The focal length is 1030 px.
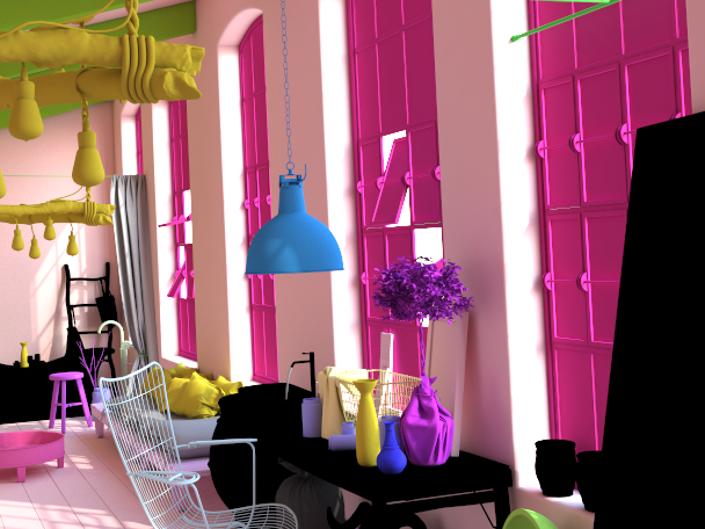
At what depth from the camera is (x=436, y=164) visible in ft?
18.5

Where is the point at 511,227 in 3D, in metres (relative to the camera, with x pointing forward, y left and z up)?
(4.72, -0.72, 0.17)

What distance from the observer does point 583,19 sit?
4421 mm

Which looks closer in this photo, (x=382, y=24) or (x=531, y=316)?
(x=531, y=316)

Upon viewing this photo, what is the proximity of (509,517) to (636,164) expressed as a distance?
5.08 ft

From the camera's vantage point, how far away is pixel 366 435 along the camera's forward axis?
4.71 m

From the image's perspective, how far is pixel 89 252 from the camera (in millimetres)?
12985

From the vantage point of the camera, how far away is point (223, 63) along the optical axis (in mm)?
8692

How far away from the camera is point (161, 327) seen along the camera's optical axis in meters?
11.1

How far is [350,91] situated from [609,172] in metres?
2.65

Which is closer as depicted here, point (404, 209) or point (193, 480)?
point (193, 480)

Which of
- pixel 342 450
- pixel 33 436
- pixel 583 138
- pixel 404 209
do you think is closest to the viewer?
pixel 583 138

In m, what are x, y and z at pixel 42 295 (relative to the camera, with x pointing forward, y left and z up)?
(12.75, 3.91, -0.39)

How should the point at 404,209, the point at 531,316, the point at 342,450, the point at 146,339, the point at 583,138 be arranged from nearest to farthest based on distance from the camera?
the point at 583,138
the point at 531,316
the point at 342,450
the point at 146,339
the point at 404,209

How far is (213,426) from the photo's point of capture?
7.85 meters

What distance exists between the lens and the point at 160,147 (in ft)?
36.4

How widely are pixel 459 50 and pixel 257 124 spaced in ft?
12.2

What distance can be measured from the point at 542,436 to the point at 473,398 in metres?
0.39

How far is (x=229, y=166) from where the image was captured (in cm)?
872

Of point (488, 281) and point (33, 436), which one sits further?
point (33, 436)

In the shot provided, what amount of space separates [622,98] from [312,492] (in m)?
2.88

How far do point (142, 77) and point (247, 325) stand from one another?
5.88 m

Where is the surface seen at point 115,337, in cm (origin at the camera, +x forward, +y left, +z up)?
(1312, 305, -94)
